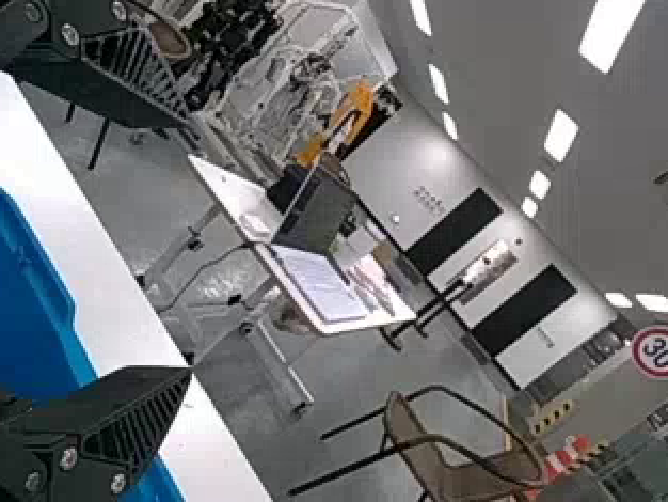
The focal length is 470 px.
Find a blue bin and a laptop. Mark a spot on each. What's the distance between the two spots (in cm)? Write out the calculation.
Blue bin: at (26, 353), depth ≈ 28.2 cm
Laptop: at (323, 201), depth ≈ 125.9 cm
Offset in the image plane ≈ 21.4 cm
Depth offset = 125.9 − 28.2 = 97.7 cm
Distance = √(offset in the image plane² + depth offset²) = √(21.4² + 97.7²) = 100.0 cm
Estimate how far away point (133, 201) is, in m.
2.347
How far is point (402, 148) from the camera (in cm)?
847.1
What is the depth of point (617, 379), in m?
6.912
